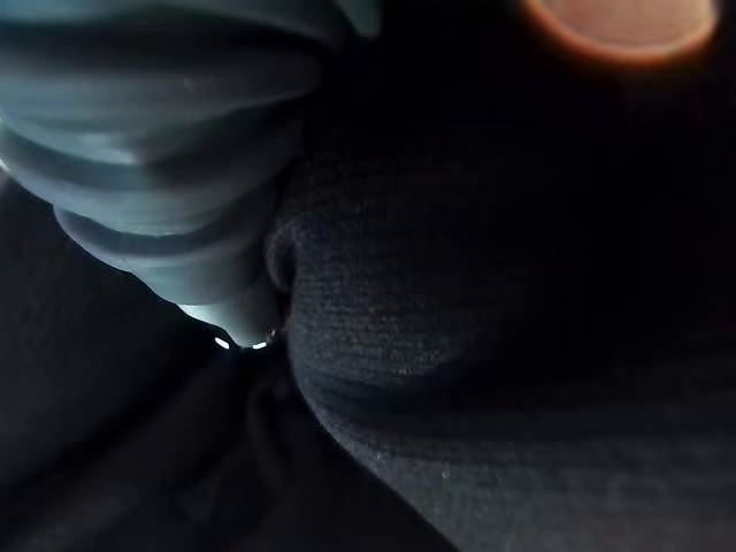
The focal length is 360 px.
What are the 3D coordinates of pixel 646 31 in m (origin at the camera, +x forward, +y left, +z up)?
(0.052, -0.043, 0.038)

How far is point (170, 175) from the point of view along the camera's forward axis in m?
0.061

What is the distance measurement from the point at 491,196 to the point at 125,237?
6.3cm

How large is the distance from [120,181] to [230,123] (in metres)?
0.020

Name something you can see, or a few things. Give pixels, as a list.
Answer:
- cloth (482, 345)

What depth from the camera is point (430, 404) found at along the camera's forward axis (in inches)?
2.62

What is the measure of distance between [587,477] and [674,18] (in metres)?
0.064

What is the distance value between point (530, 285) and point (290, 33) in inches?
1.89

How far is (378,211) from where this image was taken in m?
0.059

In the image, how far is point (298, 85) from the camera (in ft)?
0.186

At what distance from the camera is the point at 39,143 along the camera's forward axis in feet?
0.168

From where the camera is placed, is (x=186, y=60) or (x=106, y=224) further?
(x=106, y=224)

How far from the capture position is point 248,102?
0.055m

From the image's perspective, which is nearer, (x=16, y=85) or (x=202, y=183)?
(x=16, y=85)

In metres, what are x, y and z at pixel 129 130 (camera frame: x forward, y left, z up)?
(0.048, 0.030, 0.021)

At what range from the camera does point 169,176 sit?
0.061 metres

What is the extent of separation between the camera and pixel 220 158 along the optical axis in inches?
2.41
